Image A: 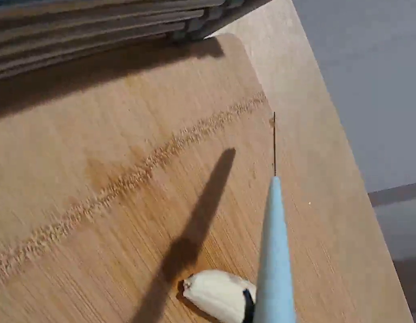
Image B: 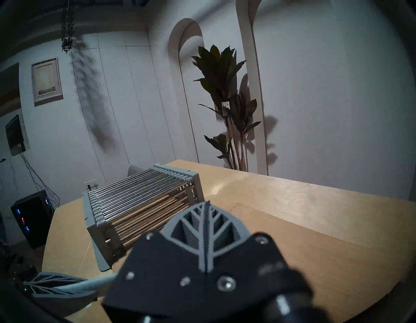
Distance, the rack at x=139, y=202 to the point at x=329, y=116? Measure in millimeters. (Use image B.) 1461 millimetres
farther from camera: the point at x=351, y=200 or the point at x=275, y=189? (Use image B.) The point at x=275, y=189
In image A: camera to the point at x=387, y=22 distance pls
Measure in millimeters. 1371 millimetres
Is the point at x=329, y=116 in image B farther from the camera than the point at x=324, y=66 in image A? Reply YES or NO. NO
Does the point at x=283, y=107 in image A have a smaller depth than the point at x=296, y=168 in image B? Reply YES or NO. YES
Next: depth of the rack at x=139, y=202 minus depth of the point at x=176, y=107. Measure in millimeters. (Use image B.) -2085 millimetres
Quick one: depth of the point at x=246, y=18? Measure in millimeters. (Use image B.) 1274 millimetres
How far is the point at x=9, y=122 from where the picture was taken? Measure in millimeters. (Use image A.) 169 millimetres
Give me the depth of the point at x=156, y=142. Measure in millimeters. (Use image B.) 2603 millimetres
